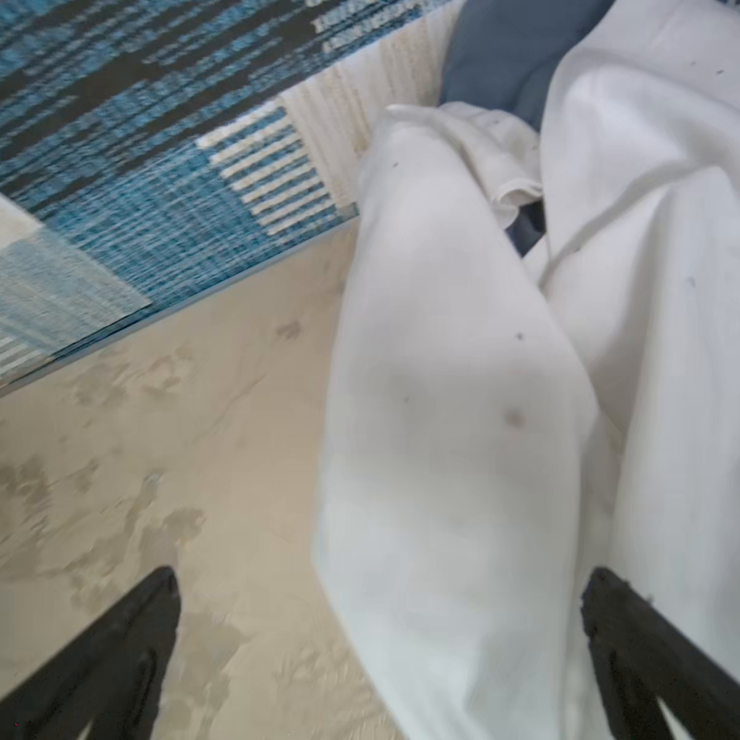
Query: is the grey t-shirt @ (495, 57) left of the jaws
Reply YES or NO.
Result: NO
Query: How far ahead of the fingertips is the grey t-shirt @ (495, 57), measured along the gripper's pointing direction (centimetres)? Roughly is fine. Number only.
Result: 21
